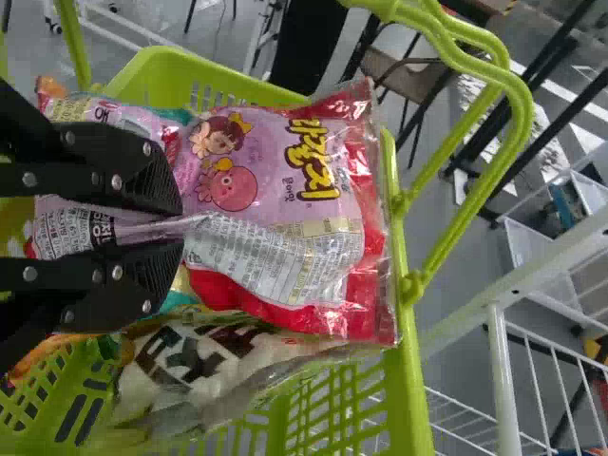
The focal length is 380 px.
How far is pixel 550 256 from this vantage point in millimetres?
255

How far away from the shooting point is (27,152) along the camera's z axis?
0.109 meters

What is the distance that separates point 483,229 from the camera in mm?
2076

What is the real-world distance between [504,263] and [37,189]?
84.57 inches

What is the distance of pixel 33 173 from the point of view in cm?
10.0

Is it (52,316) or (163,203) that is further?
(163,203)

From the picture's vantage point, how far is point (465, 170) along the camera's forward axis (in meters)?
2.492

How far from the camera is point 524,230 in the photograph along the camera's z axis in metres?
2.095

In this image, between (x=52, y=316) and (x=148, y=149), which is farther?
(x=148, y=149)

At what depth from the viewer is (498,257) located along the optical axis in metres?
1.950

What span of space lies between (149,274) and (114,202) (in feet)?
0.100

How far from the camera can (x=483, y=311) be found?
0.303 meters

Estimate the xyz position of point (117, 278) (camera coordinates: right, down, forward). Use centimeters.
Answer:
(-6.5, 1.8, 12.6)

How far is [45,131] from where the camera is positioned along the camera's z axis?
10.6 centimetres

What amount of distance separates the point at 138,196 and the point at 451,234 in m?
0.166

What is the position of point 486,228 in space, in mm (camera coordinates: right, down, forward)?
(1002, 15, 2093)

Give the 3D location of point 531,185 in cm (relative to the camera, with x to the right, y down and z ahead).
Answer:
(164.0, -29.5, 273.2)

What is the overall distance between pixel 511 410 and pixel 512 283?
92mm

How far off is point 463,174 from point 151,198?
257.6 centimetres

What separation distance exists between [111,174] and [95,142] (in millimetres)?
12

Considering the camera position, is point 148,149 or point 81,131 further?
point 148,149
